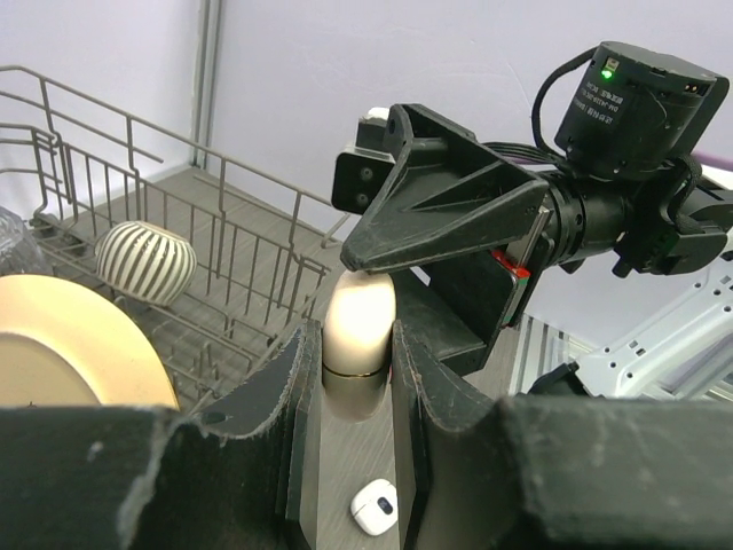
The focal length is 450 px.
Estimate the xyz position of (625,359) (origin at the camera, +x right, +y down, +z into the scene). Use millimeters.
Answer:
(269, 85, 464)

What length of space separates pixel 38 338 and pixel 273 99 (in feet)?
2.121

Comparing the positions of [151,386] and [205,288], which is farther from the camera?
[205,288]

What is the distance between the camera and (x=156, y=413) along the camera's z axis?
0.037 meters

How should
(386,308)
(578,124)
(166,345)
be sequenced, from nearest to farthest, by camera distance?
(386,308)
(578,124)
(166,345)

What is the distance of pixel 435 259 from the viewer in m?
0.159

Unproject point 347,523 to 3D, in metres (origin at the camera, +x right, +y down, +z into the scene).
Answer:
(-0.020, 0.247, 0.449)

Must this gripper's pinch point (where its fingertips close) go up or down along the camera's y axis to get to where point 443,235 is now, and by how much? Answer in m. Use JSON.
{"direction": "up", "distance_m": 0.033}

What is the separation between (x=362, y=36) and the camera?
2.321 feet

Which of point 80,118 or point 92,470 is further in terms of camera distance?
point 80,118

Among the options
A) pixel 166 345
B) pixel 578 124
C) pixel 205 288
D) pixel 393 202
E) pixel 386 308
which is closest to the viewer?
pixel 386 308

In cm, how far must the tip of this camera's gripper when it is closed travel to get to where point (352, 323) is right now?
1.6

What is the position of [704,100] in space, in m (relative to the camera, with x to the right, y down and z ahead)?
(0.170, -0.089, 0.224)

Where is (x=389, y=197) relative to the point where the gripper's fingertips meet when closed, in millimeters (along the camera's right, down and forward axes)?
(12, -49, 24)

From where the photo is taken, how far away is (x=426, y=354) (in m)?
0.111

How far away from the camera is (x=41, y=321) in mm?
288

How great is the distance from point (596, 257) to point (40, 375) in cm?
74.7

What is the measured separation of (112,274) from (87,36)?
0.368 meters

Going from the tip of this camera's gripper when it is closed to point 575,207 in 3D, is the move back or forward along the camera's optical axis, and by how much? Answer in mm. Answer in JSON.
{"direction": "forward", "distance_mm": 86}

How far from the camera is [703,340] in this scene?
1.445ft

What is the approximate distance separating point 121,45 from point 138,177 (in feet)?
0.915

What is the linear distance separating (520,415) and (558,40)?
0.710m

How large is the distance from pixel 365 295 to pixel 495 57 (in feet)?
2.071

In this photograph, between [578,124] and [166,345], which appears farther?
[166,345]

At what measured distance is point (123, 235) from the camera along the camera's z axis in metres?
0.470

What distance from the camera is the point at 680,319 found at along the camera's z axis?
0.448 meters

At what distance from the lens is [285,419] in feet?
0.251
